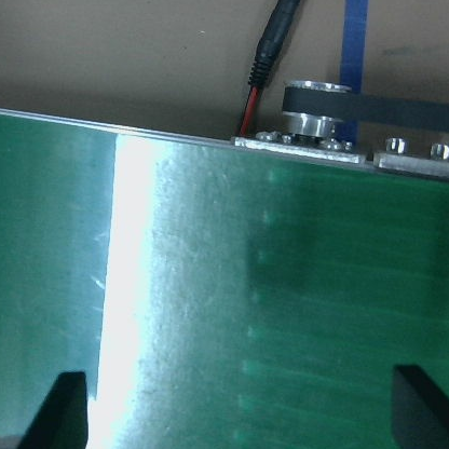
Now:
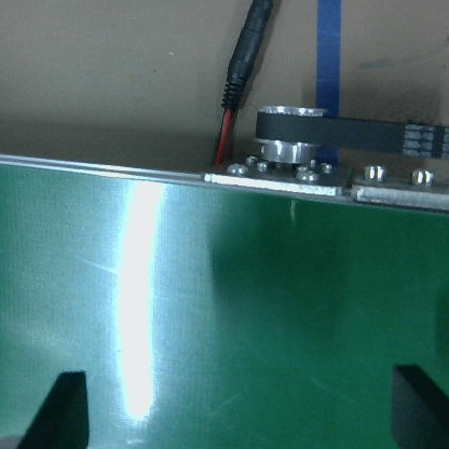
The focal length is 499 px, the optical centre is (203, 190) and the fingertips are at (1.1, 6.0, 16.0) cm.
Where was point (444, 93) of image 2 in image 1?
out of view
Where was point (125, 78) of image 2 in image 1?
[156, 53]
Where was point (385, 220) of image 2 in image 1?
[405, 188]
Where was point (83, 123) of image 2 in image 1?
[112, 93]
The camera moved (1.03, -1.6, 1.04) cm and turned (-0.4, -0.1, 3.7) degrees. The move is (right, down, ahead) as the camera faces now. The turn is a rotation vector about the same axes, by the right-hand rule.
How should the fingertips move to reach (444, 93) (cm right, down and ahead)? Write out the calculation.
Same point in image 1: out of view, so can't triangulate
Depth by eye ≈ 21.2 cm
Right of the camera = (x - centre x) · depth / focal length = (444 - 203) · 21.2 / 499 = 10.2 cm
Down from the camera = (y - centre y) · depth / focal length = (93 - 190) · 21.2 / 499 = -4.1 cm
Offset = (right, down, depth) - fingertips = (10.2, -4.1, 21.2) - (1.1, 6.0, 16.0) = (9.1, -10.1, 5.2) cm
Between the fingers? no
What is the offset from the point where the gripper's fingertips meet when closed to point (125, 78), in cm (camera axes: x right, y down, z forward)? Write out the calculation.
Same point in image 1: (156, 53)
Lens distortion: small
With the camera's turn undone = (156, 53) rotated by (0.4, 0.1, -3.7) degrees = (148, 53)
Shift in y = 53 - 78 = -25 px
Pixels from centre = 53 - 190 = -137 px
Depth = (focal length · move down - pixels from centre · move ahead) / shift = (499 · (-1.6) - (-137) · 1.04) / (-25) = (-798.4 - (-142.48)) / (-25) = -655.92 / (-25) = 26.2 cm
Right of the camera = (x - centre x) · depth / focal length = (125 - 203) · 26.2 / 499 = -4.1 cm
Down from the camera = (y - centre y) · depth / focal length = (78 - 190) · 26.2 / 499 = -5.9 cm
Offset = (right, down, depth) - fingertips = (-4.1, -5.9, 26.2) - (1.1, 6.0, 16.0) = (-5.2, -11.9, 10.2) cm
Between the fingers? no
